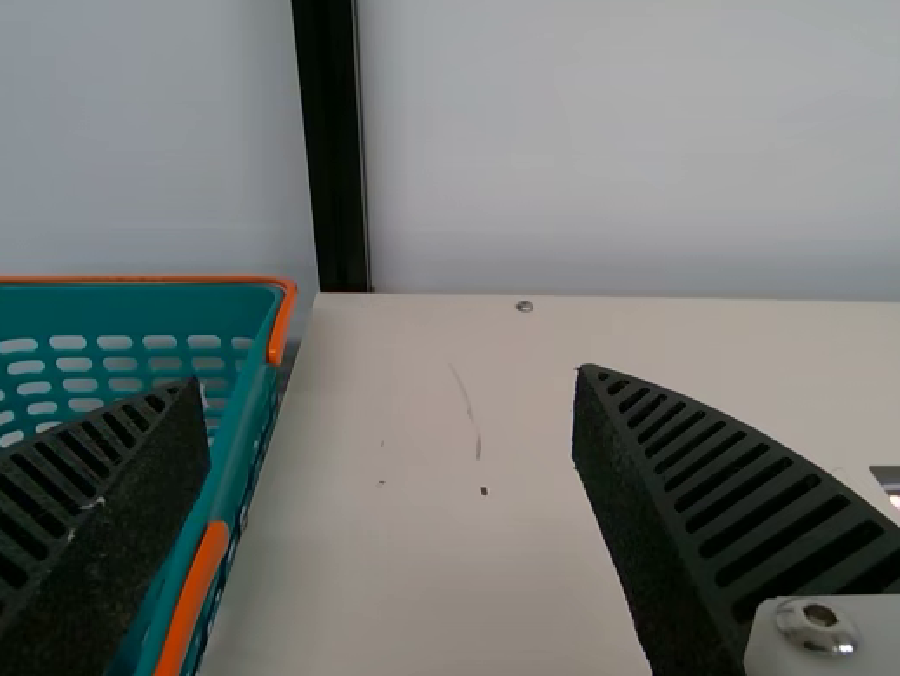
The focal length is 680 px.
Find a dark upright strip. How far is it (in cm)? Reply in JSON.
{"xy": [332, 150], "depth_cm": 50.5}
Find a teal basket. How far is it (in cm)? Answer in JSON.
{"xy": [179, 626], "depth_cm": 25.0}
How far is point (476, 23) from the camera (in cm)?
48.2
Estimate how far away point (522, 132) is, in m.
0.528
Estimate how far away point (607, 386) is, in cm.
11.7
